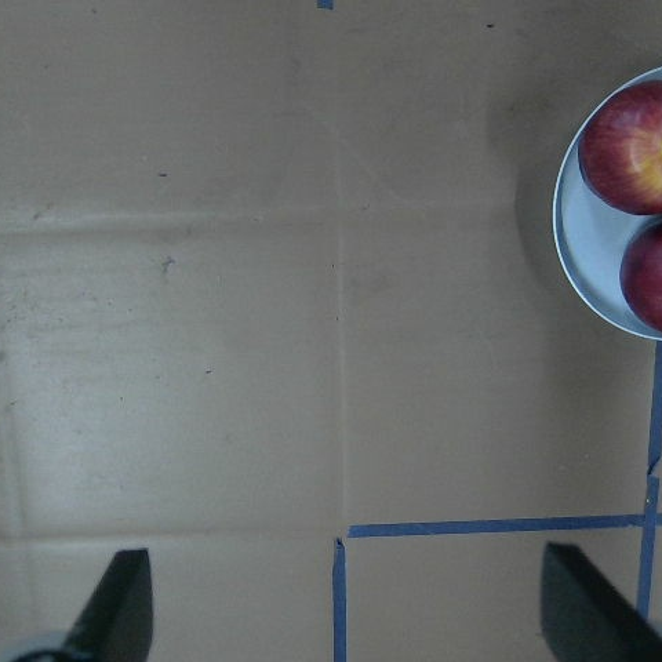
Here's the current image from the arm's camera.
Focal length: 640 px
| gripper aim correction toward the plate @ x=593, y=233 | Right 7.5 inches, up 3.7 inches. |
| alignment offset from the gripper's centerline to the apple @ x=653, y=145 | Right 7.6 inches, up 5.5 inches. |
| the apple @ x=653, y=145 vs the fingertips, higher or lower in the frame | Higher. |
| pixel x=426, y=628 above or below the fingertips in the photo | Below. |
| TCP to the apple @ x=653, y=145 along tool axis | 8.8 inches. |
